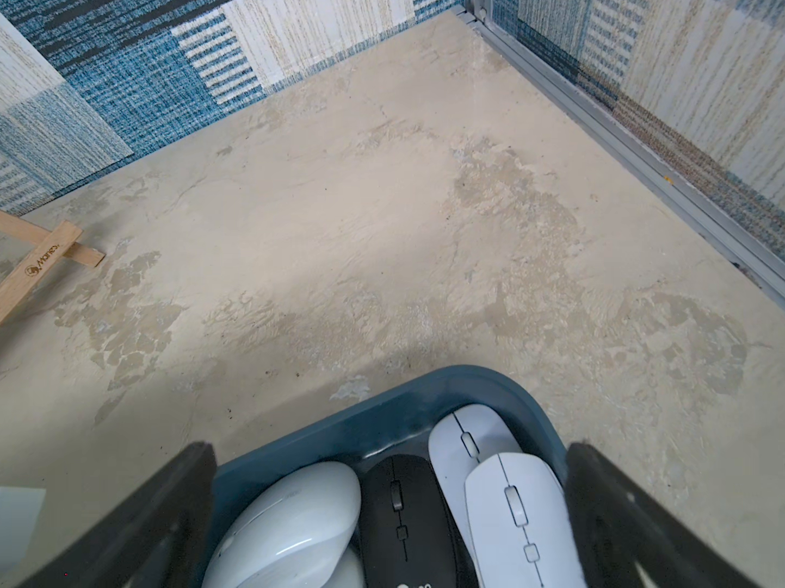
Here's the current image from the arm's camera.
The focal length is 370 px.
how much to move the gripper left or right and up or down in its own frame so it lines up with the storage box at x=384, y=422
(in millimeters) 4 mm left, 116 mm down
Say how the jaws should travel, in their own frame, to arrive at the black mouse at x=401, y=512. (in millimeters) 6 mm right, 150 mm down, 79 mm forward
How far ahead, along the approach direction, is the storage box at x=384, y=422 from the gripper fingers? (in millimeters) roughly 114 mm
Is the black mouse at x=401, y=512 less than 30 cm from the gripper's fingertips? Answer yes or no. yes
